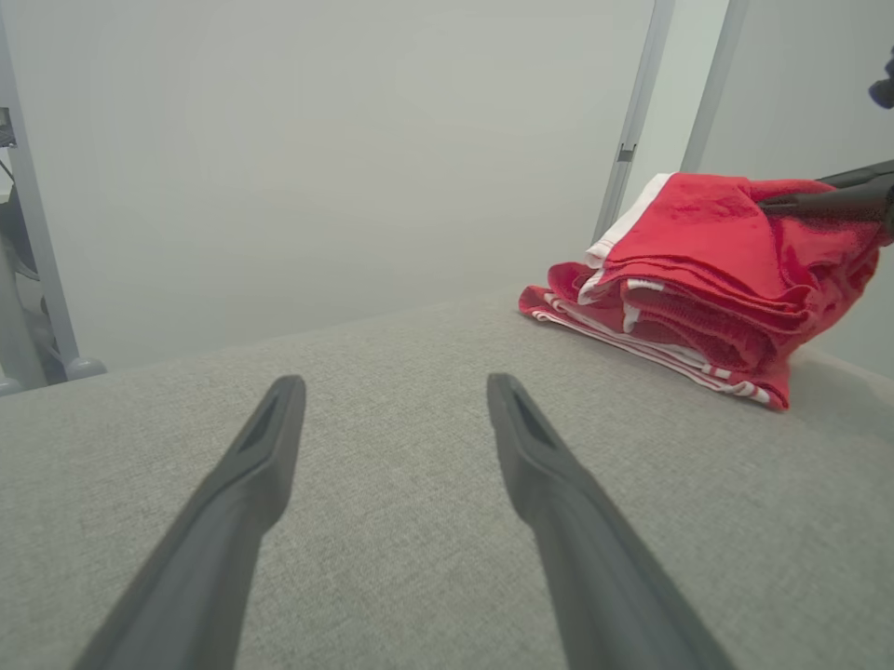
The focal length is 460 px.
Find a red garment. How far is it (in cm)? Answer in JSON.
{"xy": [712, 285], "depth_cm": 28.5}
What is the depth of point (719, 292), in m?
0.281
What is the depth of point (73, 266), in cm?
49.0
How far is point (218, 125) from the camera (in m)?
0.512
